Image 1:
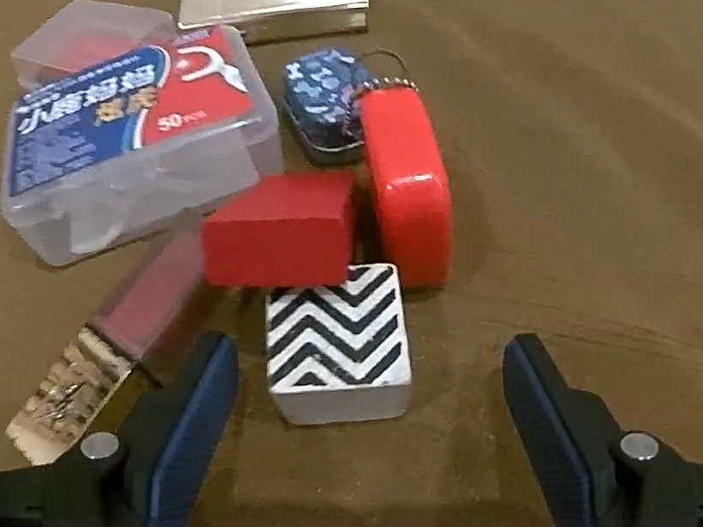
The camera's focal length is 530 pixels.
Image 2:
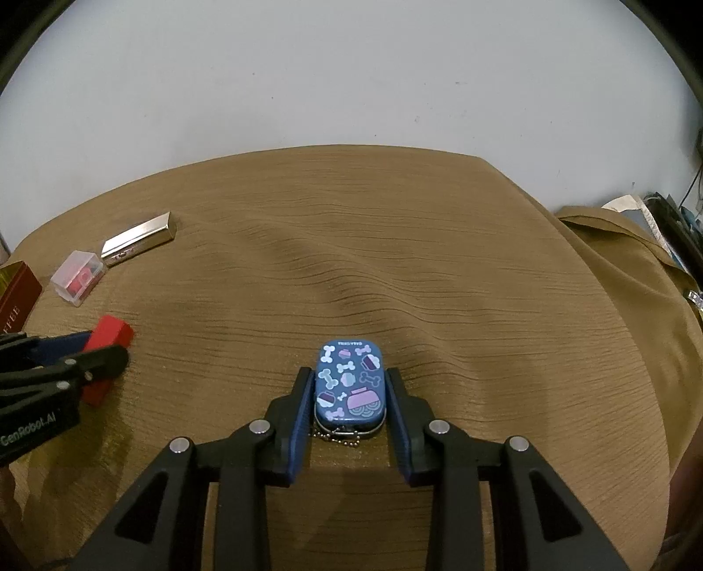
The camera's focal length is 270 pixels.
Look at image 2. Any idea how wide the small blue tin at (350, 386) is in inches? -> 1.1
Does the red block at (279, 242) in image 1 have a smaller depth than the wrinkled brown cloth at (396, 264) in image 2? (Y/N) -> Y
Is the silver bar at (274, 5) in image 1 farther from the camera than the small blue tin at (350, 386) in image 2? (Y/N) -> Y
